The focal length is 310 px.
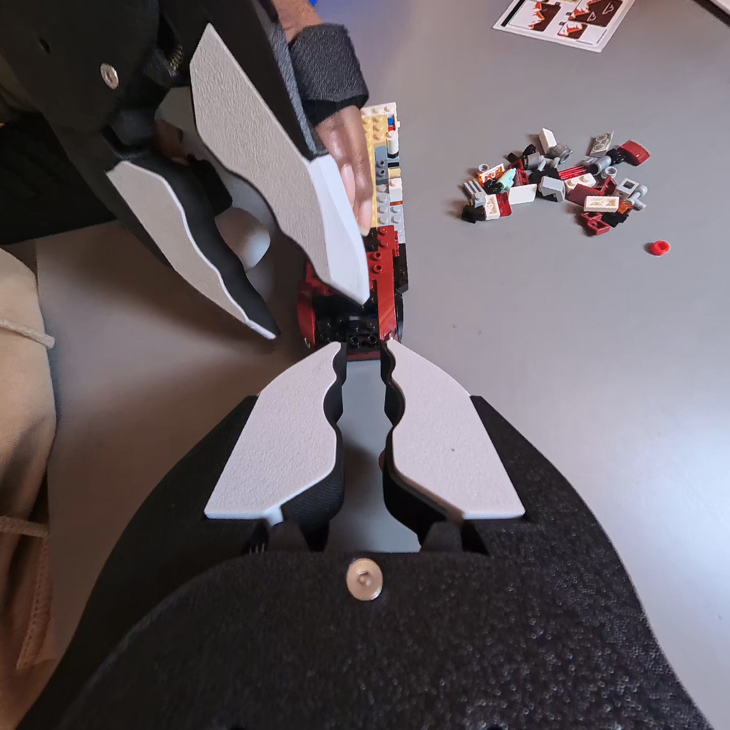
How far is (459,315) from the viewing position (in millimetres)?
178

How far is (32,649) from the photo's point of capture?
169 mm

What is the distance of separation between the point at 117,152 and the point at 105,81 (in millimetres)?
24

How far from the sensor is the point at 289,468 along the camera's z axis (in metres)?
0.072

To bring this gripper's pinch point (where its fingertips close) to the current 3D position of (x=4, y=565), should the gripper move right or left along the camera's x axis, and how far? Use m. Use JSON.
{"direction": "left", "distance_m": 0.195}

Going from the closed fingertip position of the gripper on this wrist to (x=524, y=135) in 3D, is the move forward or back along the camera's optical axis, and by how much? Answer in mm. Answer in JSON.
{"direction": "forward", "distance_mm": 65}

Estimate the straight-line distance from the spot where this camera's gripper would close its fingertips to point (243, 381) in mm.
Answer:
85

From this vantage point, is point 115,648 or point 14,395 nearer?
point 115,648

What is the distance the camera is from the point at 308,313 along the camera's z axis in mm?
151

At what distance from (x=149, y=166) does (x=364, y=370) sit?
129 millimetres

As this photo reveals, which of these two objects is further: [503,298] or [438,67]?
[438,67]

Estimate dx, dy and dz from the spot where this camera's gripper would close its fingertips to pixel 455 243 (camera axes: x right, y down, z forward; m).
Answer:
(0.057, -0.068, 0.048)

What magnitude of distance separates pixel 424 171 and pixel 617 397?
182mm

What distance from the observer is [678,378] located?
15.2 cm

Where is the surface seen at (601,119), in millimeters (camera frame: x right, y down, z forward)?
(157, -163, 204)

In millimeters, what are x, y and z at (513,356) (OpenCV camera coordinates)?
(81, -5, 167)

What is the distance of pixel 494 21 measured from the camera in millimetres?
246

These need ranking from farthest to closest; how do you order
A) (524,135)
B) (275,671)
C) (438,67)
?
(438,67)
(524,135)
(275,671)

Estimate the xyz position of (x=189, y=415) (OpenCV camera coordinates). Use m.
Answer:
(-0.105, 0.030, 0.183)

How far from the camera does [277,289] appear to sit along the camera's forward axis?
0.657ft

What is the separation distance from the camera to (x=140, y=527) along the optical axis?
0.061 metres

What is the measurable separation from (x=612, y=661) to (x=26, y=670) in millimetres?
282

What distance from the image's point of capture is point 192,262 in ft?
0.452

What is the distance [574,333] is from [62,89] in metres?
0.237

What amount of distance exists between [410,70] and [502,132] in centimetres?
9.8

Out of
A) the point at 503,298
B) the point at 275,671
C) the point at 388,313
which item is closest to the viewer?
the point at 275,671

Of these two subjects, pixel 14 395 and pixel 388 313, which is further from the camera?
pixel 14 395
